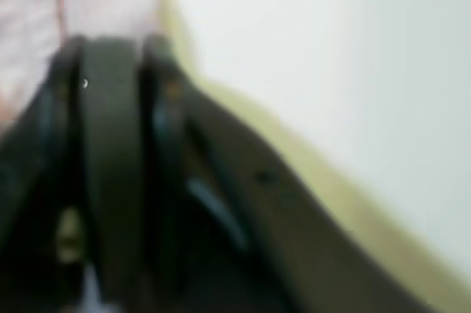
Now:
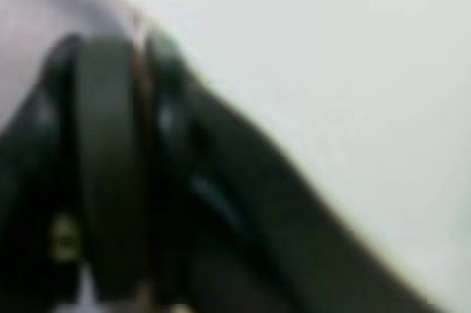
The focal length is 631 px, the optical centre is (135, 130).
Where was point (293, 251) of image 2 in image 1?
on the gripper
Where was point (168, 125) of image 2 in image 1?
on the gripper
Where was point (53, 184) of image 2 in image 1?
on the gripper
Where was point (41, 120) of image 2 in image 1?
on the gripper
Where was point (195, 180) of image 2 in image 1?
on the gripper
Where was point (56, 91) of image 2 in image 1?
on the gripper
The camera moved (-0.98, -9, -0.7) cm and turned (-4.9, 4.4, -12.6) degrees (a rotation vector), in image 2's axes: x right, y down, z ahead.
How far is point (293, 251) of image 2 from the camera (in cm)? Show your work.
In image 1: it moves with the camera, so can't triangulate
Depth by eye ≈ 7.0 cm
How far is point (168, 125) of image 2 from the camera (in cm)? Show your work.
In image 1: it moves with the camera, so can't triangulate
Depth by eye ≈ 9.6 cm
